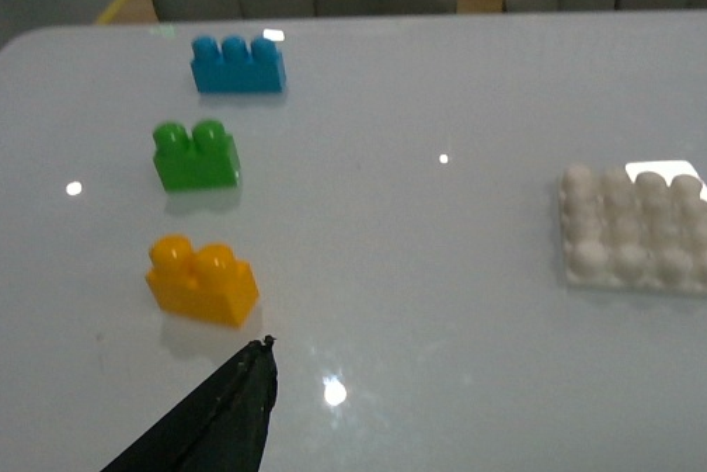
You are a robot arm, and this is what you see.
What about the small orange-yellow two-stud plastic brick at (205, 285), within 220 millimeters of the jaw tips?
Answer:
no
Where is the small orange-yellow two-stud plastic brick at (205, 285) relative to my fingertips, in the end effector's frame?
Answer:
left 160 millimeters, down 157 millimeters, forward 220 millimeters
